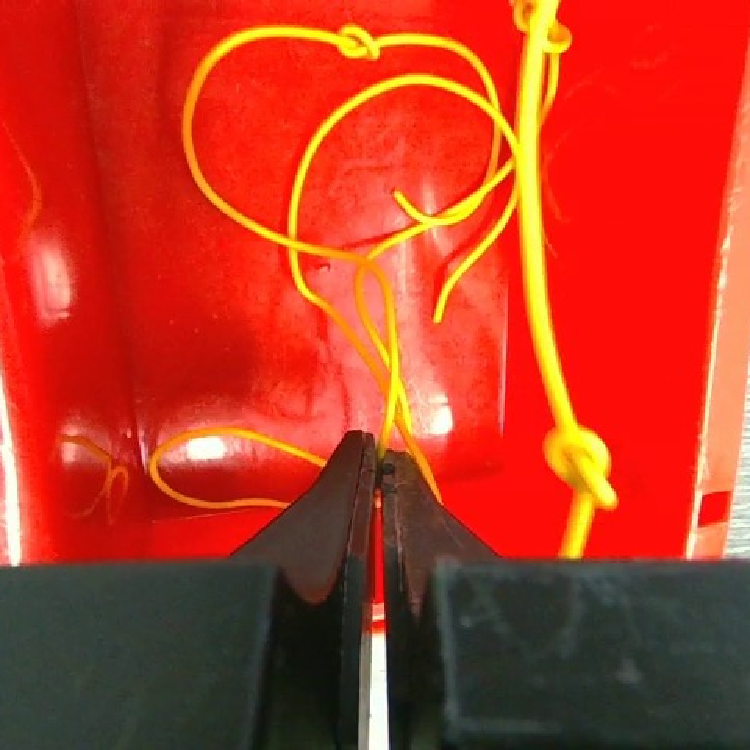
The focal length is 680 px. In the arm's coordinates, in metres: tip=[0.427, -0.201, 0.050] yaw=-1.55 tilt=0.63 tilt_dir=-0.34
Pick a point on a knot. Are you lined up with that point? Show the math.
Knot: at (357, 46)
Where the gripper would land if lowered vertically: (350, 413)
Offset right in the picture ~ 0.003 m
Offset up in the picture ~ 0.088 m
Picture right, in the arm's axes = (cos(yaw), sin(yaw)) = (cos(-1.55), sin(-1.55)) = (0.021, -1.000)
Picture up, in the arm's axes = (-sin(yaw), cos(yaw)) = (1.000, 0.021)
Move = offset right * picture right + offset up * picture up = 0.003 * (0.021, -1.000) + 0.088 * (1.000, 0.021) = (0.088, -0.001) m
Goal = tip + move = (0.427, -0.201) + (0.088, -0.001) = (0.515, -0.202) m
Length of the move = sqrt(0.088**2 + (-0.001)**2) = 0.088 m
Lined up (within 0.02 m)? 0.088 >= 0.02, so no
